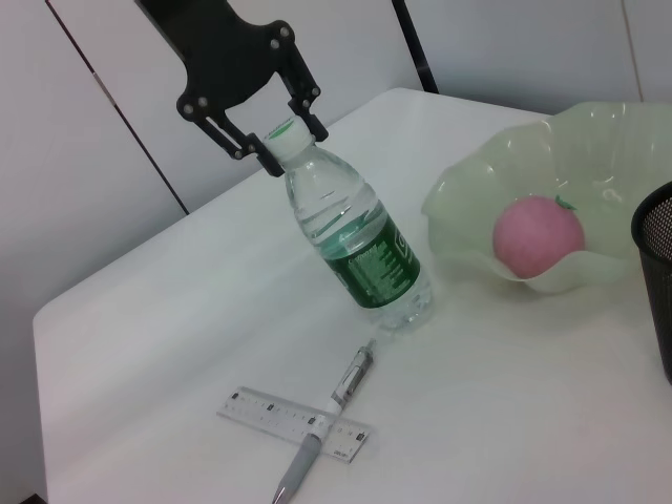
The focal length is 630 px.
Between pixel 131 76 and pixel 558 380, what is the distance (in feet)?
2.080

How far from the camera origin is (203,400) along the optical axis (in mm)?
531

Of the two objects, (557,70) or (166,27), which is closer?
(166,27)

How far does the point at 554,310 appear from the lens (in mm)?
448

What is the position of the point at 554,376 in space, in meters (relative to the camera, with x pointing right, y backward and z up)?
(0.133, -0.402, -0.077)

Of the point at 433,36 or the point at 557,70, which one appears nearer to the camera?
the point at 557,70

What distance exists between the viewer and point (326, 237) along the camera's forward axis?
435 mm

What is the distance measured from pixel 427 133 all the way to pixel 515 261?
35.0 cm

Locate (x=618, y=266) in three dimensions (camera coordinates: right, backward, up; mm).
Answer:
(168, -391, -8)

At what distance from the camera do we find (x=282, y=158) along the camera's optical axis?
16.57 inches

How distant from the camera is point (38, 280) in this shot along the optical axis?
0.829 metres

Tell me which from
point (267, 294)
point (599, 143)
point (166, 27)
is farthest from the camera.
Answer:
point (267, 294)

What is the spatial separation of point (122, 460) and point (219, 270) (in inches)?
9.67

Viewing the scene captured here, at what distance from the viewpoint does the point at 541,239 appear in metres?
0.437

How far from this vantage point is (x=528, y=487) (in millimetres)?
350

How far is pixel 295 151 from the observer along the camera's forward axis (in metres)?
0.418

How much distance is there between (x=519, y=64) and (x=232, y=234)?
38.2 cm

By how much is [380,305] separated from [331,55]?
0.521 m

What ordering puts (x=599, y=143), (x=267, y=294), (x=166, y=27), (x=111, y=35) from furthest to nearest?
(x=111, y=35) → (x=267, y=294) → (x=599, y=143) → (x=166, y=27)

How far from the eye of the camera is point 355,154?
2.638ft

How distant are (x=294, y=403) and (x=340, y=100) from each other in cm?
55.6

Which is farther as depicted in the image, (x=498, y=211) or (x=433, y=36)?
(x=433, y=36)

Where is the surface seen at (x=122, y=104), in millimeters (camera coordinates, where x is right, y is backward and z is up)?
(-276, -803, 187)
